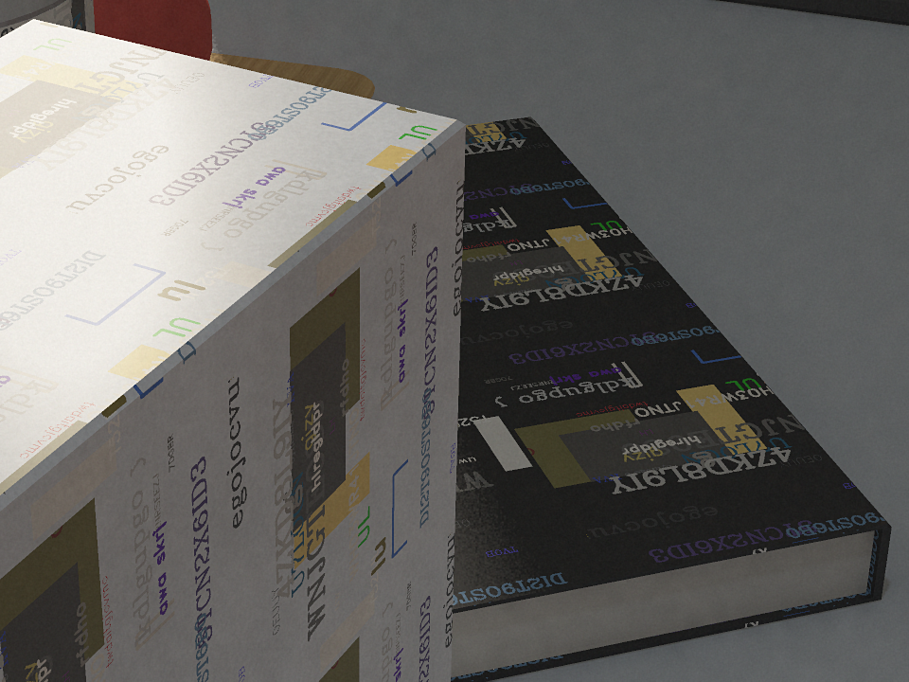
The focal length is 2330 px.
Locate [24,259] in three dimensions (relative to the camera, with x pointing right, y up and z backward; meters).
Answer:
(-0.046, 0.009, -0.251)

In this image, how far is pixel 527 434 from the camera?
485 mm

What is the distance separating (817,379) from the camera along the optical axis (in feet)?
1.782

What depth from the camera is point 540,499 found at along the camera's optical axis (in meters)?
0.464

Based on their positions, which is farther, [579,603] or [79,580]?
[579,603]

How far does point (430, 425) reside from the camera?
29.8 centimetres

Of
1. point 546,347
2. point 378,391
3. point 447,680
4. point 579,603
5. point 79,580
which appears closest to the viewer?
point 79,580

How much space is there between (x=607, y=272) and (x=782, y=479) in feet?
0.299

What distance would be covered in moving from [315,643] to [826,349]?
294mm

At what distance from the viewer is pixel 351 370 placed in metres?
0.272

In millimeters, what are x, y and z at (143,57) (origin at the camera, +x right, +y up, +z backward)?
(-40, 36, -297)

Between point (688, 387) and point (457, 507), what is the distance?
0.224 feet

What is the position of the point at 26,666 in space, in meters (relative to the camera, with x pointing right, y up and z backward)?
(-0.041, -0.031, -0.222)

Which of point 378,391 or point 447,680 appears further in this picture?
point 447,680

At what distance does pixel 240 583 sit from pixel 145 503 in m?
0.028

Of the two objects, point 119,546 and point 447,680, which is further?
point 447,680

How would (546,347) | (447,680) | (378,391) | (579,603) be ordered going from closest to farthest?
1. (378,391)
2. (447,680)
3. (579,603)
4. (546,347)

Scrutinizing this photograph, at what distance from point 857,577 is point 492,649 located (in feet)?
0.256

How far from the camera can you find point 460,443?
1.578ft

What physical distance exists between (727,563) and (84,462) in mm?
249

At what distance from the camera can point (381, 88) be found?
67.8cm

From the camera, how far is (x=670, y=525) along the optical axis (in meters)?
0.457

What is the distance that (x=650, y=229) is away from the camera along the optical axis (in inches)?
23.85
